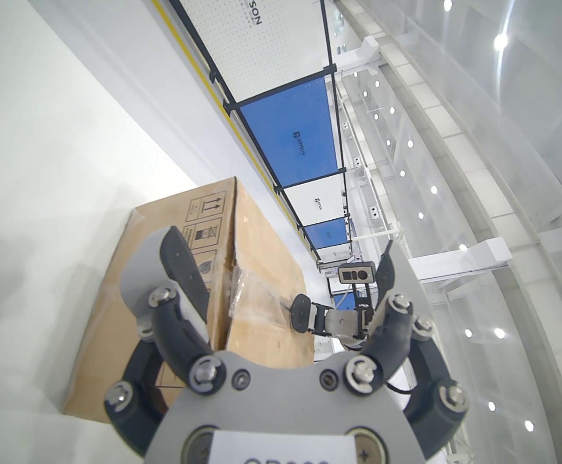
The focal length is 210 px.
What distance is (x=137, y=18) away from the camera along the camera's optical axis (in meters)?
1.129

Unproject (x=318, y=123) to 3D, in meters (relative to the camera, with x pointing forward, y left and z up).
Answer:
(2.412, -0.380, 1.264)

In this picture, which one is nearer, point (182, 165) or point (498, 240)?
point (182, 165)

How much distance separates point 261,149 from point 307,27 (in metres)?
1.274

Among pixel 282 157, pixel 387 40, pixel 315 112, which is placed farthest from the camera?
pixel 387 40

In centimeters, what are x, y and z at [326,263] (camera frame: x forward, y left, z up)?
(569.0, -110.8, -84.6)

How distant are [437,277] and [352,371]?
241.20 inches

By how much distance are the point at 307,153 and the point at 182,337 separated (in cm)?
293.1

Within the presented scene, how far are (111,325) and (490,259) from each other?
6186 millimetres

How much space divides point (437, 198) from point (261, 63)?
6251mm

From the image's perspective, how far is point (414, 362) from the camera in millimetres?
74

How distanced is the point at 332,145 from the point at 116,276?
2.849 meters

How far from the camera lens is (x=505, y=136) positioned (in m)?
4.263

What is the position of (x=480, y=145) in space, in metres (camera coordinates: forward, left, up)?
(4.922, -4.885, 2.190)

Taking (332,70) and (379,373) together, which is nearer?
(379,373)

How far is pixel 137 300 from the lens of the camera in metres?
0.083

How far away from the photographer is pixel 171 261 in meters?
0.096

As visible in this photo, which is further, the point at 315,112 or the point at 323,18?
the point at 315,112

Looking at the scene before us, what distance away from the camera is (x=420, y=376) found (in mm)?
69

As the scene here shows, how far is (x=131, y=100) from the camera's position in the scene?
1.009 metres

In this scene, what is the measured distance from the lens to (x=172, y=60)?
4.634 ft

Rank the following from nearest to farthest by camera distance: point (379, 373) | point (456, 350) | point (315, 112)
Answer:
point (379, 373)
point (315, 112)
point (456, 350)

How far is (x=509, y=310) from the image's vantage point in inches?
173.43
